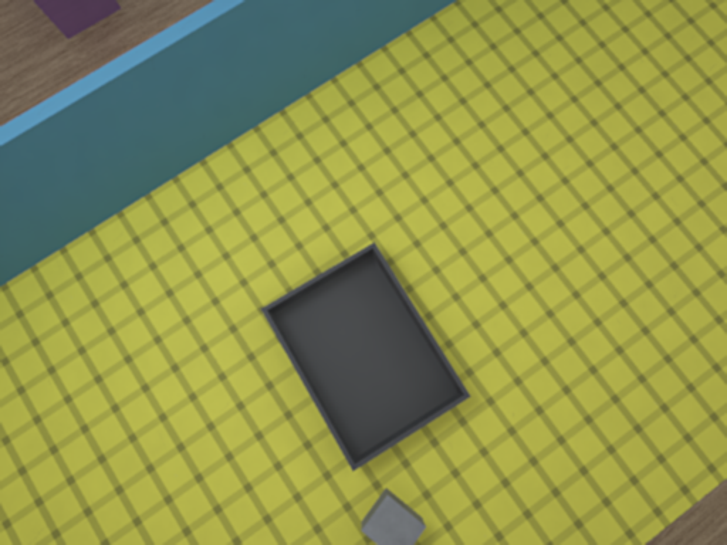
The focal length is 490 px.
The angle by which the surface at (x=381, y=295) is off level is 0 deg.
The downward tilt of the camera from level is 79 deg.
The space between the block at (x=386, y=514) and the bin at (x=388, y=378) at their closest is 5.2 cm.
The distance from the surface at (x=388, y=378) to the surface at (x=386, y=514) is 18.4 cm.
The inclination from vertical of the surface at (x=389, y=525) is 90 deg.
